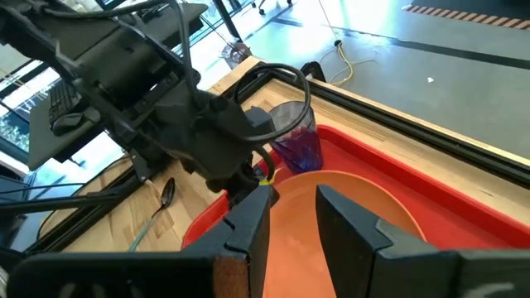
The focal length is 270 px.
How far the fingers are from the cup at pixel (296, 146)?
approx. 300 mm
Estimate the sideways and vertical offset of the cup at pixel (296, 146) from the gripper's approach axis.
right: 29 mm; down: 82 mm
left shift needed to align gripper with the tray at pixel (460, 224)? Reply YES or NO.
NO
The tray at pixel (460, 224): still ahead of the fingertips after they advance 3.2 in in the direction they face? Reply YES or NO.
YES
